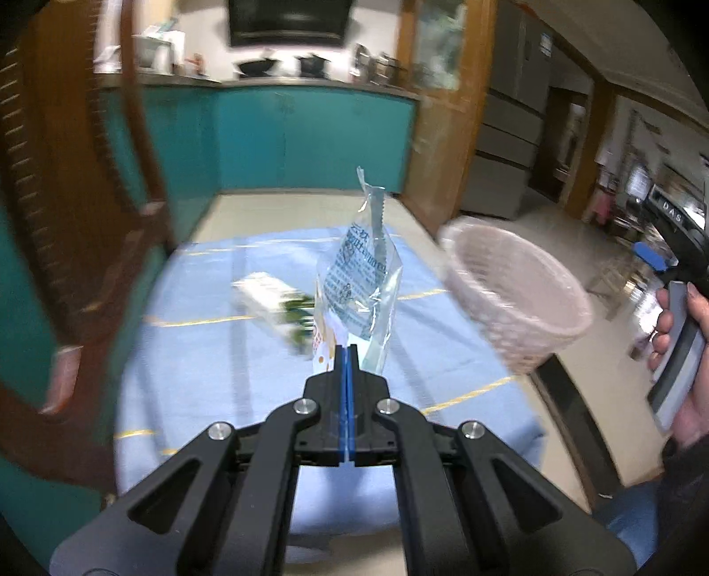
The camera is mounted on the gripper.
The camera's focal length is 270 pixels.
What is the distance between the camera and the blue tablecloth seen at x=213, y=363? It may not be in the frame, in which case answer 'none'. approximately 25.1 centimeters
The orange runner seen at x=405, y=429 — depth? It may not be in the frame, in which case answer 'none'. none
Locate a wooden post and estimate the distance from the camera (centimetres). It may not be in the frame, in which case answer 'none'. x=448, y=133, 124.4 centimeters
